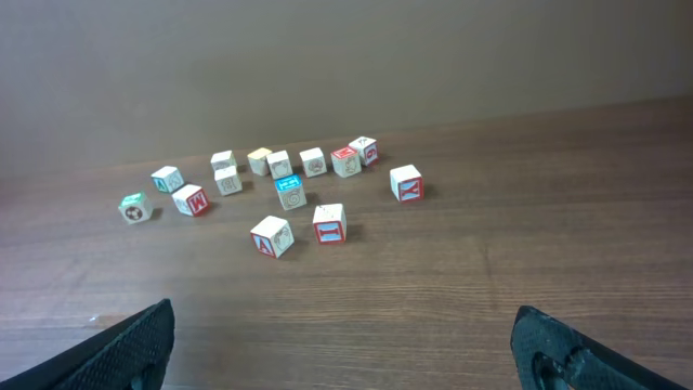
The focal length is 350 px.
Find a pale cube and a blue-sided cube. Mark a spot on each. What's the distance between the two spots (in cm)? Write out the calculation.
Pale cube: pixel (135, 207), depth ≈ 47.5 cm
Blue-sided cube: pixel (289, 185), depth ≈ 43.2 cm
Offset across the image ≈ 21.8 cm
Depth offset = 47.5 - 43.2 = 4.3 cm
Total distance = √(offset across the image² + depth offset²) = √(21.8² + 4.3²) = 22.2 cm
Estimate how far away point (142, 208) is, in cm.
48.2
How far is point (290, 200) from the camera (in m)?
0.438
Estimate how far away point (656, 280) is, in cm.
26.7
